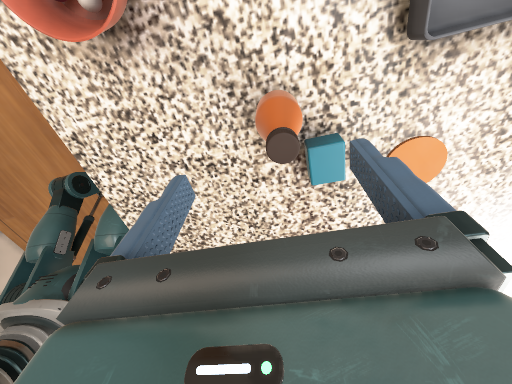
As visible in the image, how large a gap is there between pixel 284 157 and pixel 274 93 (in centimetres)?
9.8

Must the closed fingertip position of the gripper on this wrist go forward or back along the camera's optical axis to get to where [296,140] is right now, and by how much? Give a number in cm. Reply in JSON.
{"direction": "forward", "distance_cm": 2.3}

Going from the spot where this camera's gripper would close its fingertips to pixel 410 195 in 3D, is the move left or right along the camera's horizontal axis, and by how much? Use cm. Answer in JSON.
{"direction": "right", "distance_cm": 5.3}

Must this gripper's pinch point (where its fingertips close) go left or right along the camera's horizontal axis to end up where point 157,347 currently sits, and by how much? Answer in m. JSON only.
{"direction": "left", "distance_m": 0.028}

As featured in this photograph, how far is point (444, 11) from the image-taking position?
0.699ft

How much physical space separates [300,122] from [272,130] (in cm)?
4.6

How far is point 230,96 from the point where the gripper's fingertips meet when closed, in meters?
0.157

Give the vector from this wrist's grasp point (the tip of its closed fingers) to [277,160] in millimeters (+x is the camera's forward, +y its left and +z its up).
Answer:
(34, -12, 12)

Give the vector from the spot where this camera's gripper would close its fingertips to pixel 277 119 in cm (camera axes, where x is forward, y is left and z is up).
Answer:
(4.9, -1.3, 5.1)

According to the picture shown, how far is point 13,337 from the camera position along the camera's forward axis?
0.514m

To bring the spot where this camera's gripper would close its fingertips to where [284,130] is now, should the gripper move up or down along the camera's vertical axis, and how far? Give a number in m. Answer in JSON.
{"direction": "up", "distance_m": 0.034}

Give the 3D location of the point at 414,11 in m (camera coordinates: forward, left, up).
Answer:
(0.205, -0.147, 0.167)

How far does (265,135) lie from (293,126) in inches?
1.07

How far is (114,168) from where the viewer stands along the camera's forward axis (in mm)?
330

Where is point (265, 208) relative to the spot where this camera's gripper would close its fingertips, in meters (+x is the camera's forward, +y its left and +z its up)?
(0.210, -0.009, -0.042)

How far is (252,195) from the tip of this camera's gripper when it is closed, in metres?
0.198

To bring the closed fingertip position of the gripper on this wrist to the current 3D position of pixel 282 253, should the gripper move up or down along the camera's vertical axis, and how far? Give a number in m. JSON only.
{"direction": "down", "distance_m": 0.032}

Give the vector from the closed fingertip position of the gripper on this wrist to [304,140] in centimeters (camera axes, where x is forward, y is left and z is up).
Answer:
(13.9, -5.7, 5.3)

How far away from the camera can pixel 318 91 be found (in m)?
0.260

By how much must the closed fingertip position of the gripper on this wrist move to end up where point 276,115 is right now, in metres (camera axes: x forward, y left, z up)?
(0.054, -0.013, 0.057)
